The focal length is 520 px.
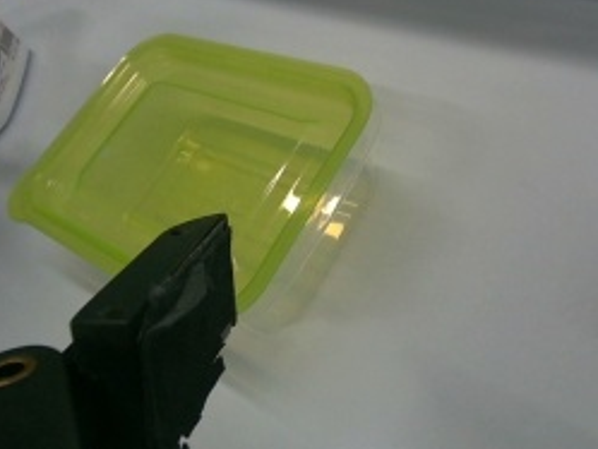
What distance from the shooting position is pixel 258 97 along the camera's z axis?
9.77 inches

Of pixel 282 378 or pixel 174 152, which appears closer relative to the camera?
pixel 282 378

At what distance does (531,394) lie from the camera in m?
0.17

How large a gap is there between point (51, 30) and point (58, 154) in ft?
0.73

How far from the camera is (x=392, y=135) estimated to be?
24.3 cm

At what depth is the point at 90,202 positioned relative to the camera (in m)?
0.25

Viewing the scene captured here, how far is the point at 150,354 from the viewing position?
70 millimetres

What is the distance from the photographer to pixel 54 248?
30.7cm

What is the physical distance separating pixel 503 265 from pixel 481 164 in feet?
0.16

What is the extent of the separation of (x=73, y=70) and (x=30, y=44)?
7.4cm

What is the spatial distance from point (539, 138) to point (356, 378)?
0.12 meters

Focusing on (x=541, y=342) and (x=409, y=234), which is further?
(x=409, y=234)

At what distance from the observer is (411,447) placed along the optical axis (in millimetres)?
178

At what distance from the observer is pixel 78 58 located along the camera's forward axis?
15.52 inches

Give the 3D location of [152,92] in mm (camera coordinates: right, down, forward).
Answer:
(-70, -64, 266)

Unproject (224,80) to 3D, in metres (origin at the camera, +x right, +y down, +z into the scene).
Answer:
(-0.034, -0.068, 0.253)

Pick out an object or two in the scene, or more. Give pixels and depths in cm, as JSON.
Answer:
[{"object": "lime-green lid", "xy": [195, 169], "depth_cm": 27.9}]
